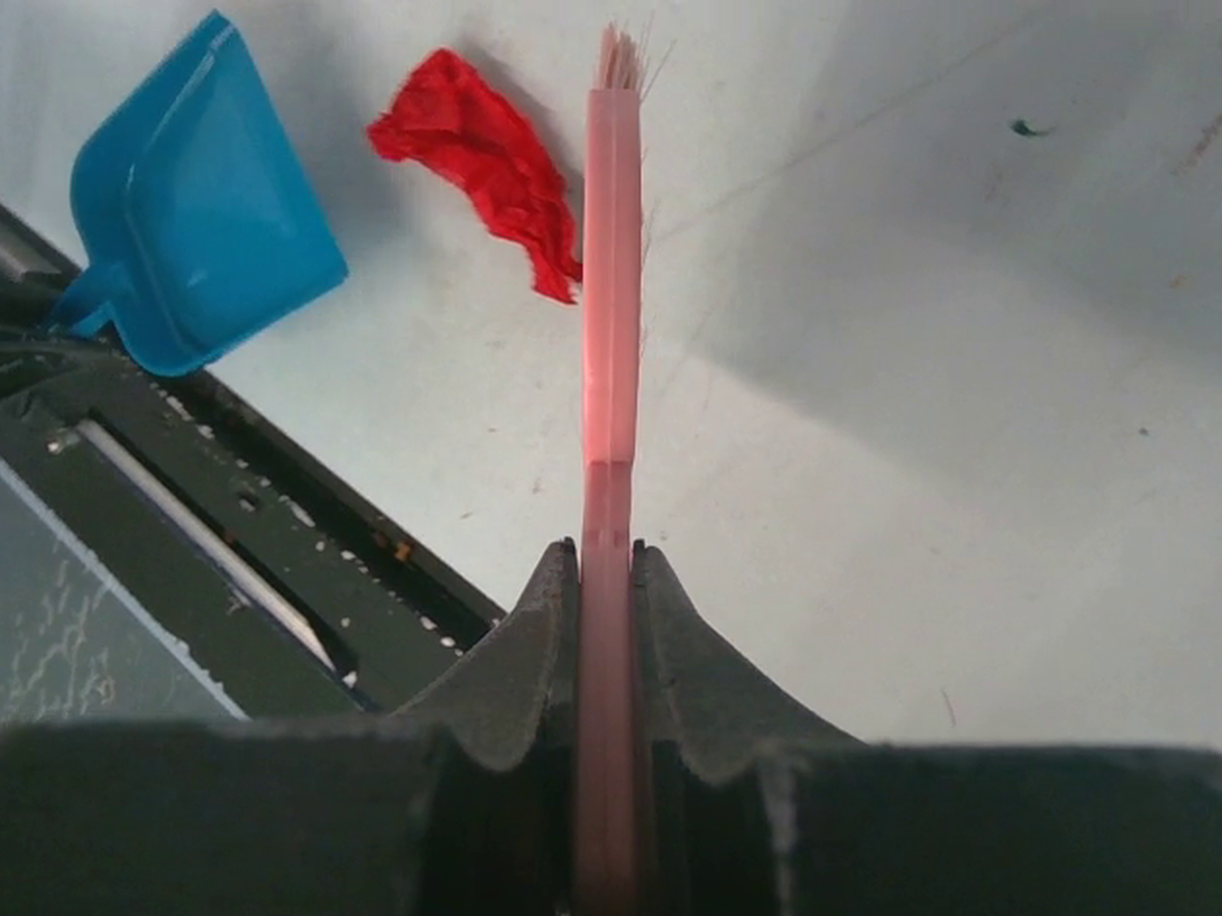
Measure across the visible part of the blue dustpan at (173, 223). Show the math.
Real size ~ 11.2 cm
Opposite edges: (109, 117), (243, 339)
Size in the image = sqrt((243 - 109)**2 + (339 - 117)**2) = 259 px
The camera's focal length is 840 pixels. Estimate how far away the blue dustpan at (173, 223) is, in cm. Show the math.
Depth = focal length * real size / size in the image = 840 * 11.2 / 259 = 36.3 cm
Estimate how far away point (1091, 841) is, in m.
0.031
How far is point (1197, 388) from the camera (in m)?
0.242
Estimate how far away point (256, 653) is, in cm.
42.9
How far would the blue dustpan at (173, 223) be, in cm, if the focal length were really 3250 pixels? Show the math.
Depth = focal length * real size / size in the image = 3250 * 11.2 / 259 = 140.5 cm
